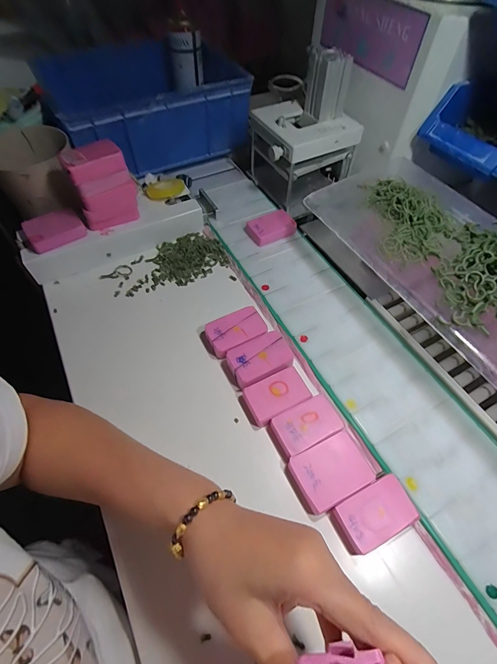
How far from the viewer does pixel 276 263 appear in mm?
497

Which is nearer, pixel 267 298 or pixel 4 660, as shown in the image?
pixel 4 660

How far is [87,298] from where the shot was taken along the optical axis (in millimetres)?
467

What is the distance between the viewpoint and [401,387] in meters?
0.387

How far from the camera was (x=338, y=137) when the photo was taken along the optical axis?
511mm

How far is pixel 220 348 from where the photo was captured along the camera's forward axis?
1.321 ft

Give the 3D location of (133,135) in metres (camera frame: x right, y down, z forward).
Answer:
(-0.193, -0.327, 0.562)

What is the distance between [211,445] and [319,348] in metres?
0.172

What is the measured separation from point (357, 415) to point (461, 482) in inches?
4.47

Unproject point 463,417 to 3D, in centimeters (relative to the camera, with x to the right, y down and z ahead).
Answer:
(23.5, 9.4, 36.8)

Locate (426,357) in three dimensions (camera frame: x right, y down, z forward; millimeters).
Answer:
(222, 32, 421)

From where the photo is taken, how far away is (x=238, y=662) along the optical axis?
0.263 m

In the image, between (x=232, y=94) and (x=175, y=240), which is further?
(x=232, y=94)

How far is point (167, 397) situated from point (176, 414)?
27 mm

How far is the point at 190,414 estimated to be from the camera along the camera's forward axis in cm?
39.5

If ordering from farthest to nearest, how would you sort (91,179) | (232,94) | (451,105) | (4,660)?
(232,94) → (451,105) → (91,179) → (4,660)

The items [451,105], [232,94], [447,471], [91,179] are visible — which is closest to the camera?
[447,471]

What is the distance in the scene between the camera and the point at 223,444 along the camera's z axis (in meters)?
0.368

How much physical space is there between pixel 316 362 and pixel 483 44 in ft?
1.469

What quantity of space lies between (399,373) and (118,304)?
1.234ft

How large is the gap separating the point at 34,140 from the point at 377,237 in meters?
0.500

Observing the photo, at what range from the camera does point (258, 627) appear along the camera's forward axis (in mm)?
189

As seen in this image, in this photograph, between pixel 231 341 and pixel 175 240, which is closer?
pixel 231 341
